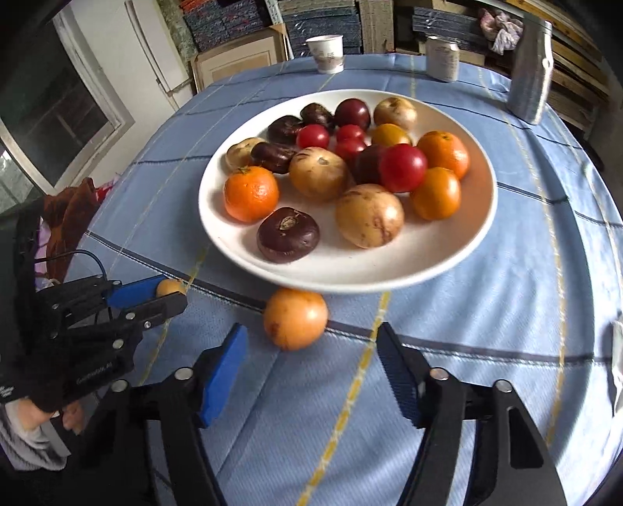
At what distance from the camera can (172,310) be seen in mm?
154

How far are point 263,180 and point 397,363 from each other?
0.485ft

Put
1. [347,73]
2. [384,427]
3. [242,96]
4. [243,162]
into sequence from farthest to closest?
[242,96] → [347,73] → [243,162] → [384,427]

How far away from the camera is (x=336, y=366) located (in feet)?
0.454

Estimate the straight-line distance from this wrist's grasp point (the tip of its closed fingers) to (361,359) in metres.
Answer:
0.036

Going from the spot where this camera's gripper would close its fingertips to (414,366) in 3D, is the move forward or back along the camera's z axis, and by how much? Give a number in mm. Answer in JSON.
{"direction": "back", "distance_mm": 51}

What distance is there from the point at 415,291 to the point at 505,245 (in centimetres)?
9.4

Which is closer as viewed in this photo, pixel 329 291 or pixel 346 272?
pixel 329 291

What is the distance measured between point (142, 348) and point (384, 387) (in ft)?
0.670

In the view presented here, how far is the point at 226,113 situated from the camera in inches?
14.02

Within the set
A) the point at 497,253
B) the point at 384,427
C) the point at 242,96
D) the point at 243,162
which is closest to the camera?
the point at 384,427

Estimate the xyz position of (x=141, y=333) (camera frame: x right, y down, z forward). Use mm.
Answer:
(-111, 44, 122)

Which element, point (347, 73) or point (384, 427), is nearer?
point (384, 427)

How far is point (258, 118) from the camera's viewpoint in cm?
23.3

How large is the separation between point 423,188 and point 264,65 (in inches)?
52.81

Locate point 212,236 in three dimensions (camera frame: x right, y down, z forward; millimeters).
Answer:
(-70, -20, 155)

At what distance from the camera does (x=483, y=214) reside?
13.0 cm

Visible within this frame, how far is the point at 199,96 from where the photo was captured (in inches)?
18.18

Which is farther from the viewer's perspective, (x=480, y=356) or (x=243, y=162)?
(x=243, y=162)

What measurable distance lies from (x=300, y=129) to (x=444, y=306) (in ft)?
0.691

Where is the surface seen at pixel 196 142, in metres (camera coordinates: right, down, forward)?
(-0.192, -0.201, 0.321)

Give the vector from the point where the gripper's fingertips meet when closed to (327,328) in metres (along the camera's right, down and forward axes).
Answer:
(0.008, 0.004, 0.022)

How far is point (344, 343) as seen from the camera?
0.144m

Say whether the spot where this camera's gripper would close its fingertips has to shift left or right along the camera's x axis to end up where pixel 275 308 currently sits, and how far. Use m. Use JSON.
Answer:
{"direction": "left", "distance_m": 0.023}

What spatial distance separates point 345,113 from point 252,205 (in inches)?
5.34

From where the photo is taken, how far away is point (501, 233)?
15.3 cm

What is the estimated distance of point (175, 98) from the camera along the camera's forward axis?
1039mm
